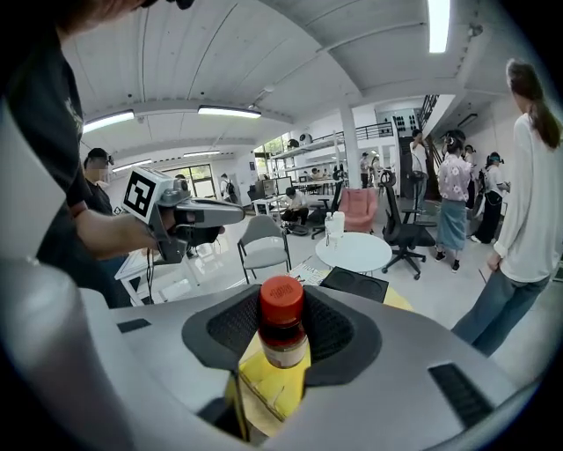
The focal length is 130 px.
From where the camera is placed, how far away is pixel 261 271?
6.198 ft

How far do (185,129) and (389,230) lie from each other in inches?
176.68

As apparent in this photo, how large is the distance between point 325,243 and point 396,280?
1.09 metres

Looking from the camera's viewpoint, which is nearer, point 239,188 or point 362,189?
point 362,189

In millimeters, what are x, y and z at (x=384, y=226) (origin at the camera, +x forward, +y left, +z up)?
(1413, -1264, -55)

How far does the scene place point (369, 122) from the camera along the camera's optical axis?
563.0 centimetres

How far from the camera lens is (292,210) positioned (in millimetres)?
2975

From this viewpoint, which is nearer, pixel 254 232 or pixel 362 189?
pixel 254 232

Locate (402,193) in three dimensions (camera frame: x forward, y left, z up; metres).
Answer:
(3.359, -3.821, 0.924)

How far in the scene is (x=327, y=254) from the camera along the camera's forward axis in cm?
80.4

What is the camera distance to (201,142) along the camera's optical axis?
3.40 meters

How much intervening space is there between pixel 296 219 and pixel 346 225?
126.1cm

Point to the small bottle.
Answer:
[283, 342]

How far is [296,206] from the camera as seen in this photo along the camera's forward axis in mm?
2898

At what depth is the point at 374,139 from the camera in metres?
5.84

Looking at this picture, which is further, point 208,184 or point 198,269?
point 208,184

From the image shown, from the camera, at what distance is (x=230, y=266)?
219.6 centimetres

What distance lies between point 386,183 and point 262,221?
147.0 centimetres
